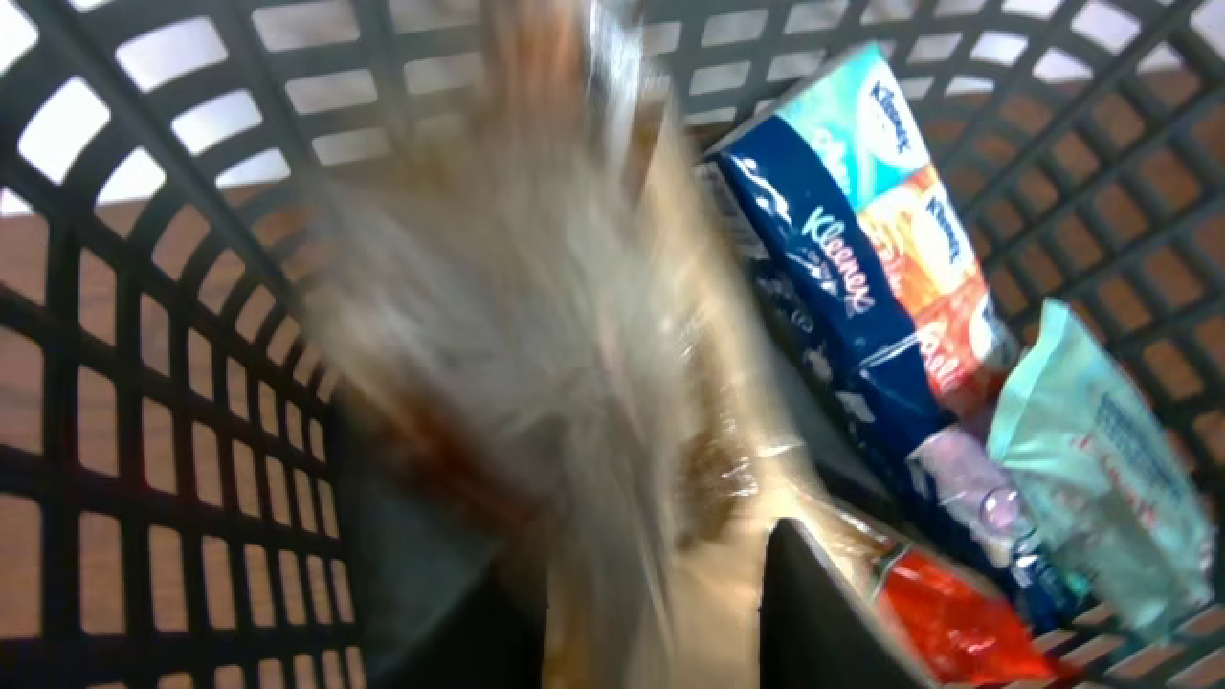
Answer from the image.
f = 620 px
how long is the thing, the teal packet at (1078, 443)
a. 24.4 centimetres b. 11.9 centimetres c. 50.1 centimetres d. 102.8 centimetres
b
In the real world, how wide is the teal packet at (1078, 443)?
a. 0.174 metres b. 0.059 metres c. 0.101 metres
b
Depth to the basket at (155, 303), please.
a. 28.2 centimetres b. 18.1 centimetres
b
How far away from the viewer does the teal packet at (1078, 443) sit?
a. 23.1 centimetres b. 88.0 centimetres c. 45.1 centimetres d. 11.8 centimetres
a
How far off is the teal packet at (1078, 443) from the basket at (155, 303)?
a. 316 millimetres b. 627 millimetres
a
